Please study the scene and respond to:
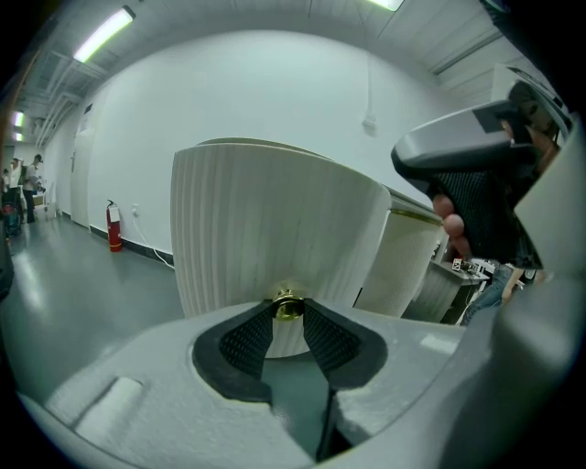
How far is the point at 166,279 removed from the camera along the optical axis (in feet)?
2.520

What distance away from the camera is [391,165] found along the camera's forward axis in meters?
0.808

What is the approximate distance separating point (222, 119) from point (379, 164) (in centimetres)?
110.4

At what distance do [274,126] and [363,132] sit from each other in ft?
1.953

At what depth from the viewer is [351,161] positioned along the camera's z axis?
80.0cm

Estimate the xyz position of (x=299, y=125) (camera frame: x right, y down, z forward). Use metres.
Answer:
(0.048, -0.677, 0.732)

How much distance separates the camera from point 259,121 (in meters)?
0.717

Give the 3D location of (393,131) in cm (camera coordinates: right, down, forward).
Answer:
(74.3, -75.0, 74.2)

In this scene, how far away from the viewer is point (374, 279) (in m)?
0.641

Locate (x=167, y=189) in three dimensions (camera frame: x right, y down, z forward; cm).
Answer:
(-92.2, -32.6, 78.7)

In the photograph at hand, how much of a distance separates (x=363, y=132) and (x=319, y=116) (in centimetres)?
31.3

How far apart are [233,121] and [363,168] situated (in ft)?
2.952

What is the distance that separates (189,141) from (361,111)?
1.202m

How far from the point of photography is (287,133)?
745 mm

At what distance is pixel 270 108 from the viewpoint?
0.696 m

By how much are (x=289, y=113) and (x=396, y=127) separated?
31.48 inches

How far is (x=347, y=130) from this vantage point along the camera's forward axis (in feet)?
2.443

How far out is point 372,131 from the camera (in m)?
0.745
